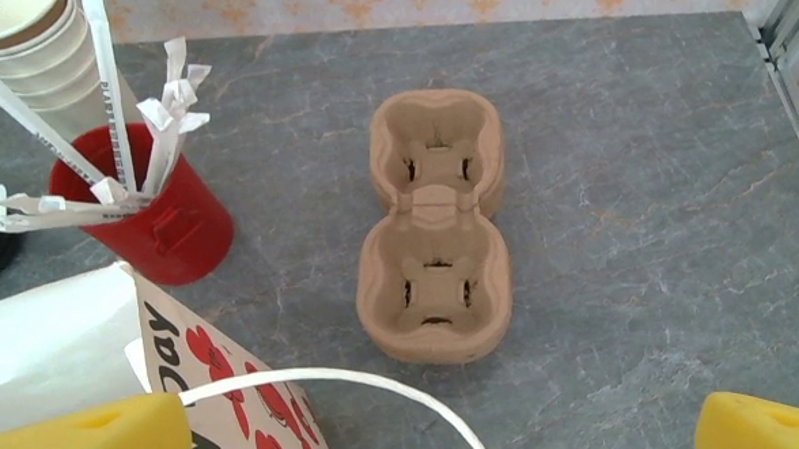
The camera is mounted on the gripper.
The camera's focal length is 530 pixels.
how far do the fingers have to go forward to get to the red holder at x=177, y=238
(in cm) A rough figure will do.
30 cm

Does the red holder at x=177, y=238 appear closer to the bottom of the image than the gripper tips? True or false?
false

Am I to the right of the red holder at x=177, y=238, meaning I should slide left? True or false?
true

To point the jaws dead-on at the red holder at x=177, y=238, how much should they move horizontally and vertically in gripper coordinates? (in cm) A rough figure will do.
21 cm left and 12 cm down

